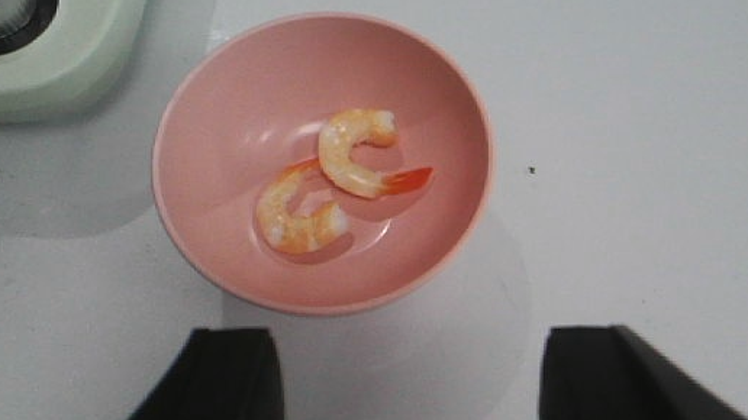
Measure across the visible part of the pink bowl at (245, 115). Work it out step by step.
Actual span ~ 13.3 cm
Opposite edges: (154, 163), (490, 163)
Span in the image = 490 - 154 = 336 px
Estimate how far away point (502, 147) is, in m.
0.35
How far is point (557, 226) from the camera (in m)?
0.33
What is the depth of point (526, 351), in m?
0.31
